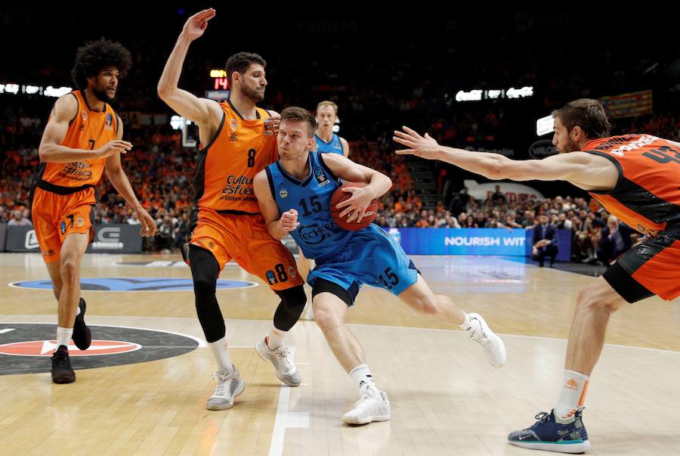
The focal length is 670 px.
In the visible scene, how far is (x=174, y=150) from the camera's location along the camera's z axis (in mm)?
30812

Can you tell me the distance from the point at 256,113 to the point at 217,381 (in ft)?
6.00

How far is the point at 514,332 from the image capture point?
6.96 m

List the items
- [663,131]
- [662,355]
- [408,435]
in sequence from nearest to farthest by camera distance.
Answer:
[408,435], [662,355], [663,131]

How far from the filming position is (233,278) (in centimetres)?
1286

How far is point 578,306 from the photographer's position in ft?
11.5

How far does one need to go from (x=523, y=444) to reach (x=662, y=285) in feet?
3.45

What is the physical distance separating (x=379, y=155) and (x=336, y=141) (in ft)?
75.7

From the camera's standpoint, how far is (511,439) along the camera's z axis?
334cm

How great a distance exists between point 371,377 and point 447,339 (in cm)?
274

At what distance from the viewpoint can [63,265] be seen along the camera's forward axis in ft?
15.6

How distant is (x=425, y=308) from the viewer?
4473mm

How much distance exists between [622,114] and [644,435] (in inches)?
1059

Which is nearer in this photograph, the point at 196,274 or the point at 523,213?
the point at 196,274

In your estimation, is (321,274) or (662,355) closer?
(321,274)

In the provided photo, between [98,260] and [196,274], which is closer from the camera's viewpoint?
[196,274]

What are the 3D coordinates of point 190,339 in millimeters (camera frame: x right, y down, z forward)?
(-1381, 1028, 6172)

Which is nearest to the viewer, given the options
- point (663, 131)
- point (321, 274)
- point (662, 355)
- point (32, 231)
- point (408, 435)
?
point (408, 435)

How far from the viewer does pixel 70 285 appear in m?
4.76

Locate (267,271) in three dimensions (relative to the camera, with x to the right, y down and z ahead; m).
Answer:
(-0.48, 0.29, 4.34)

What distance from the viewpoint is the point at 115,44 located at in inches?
210

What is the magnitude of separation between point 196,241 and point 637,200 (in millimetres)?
2564

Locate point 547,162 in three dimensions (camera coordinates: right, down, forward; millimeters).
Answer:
(1023, -324, 3287)
